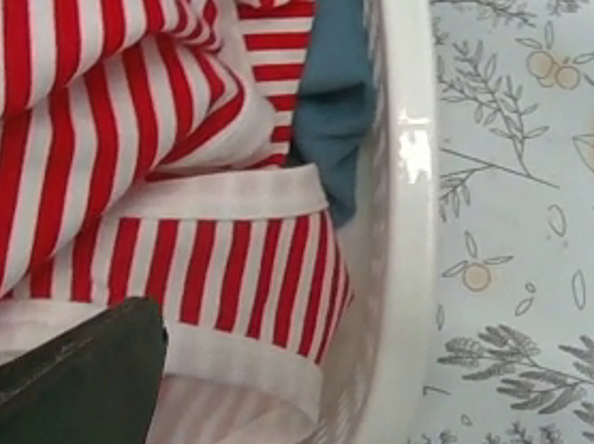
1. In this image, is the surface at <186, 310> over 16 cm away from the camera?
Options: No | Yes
Yes
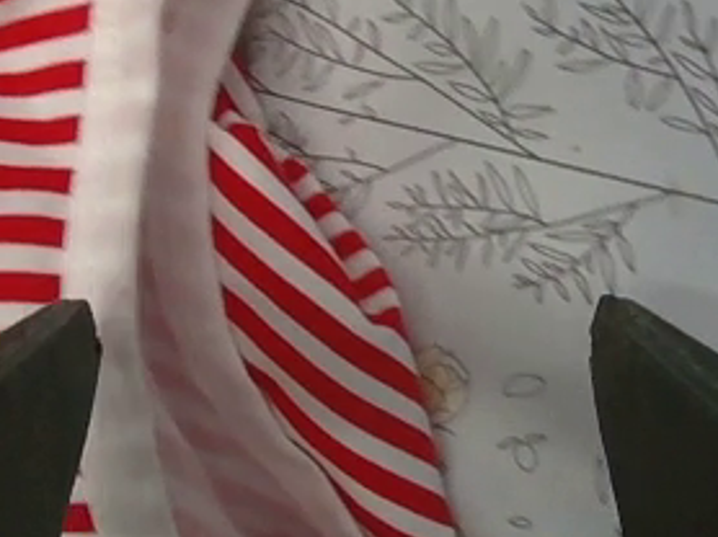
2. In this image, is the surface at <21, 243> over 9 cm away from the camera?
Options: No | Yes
Yes
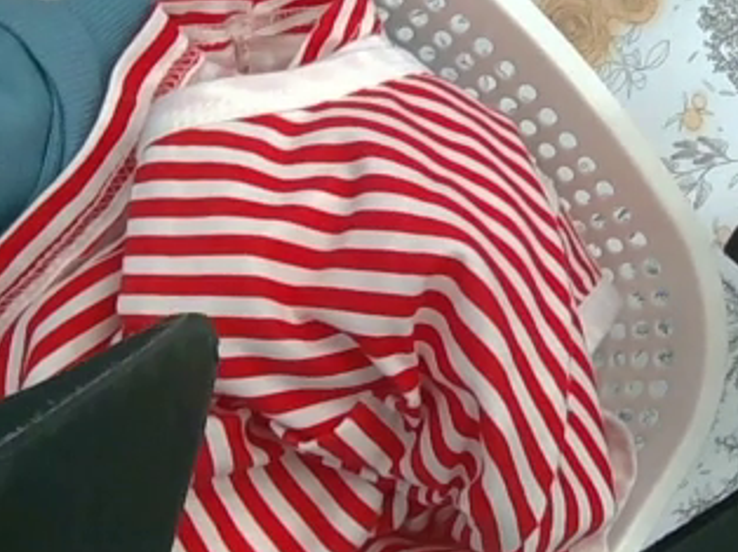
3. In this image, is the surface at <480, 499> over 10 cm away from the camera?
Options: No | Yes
Yes
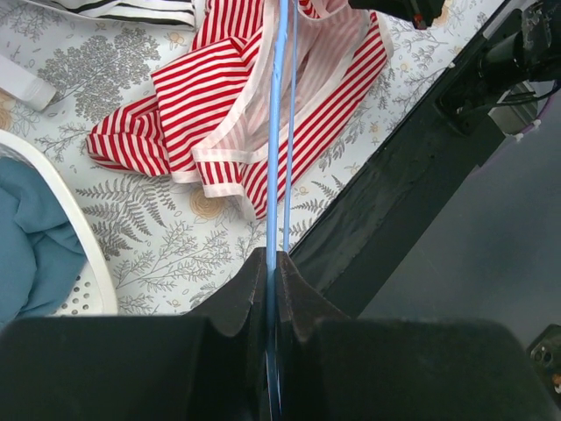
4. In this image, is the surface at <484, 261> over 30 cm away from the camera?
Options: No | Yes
Yes
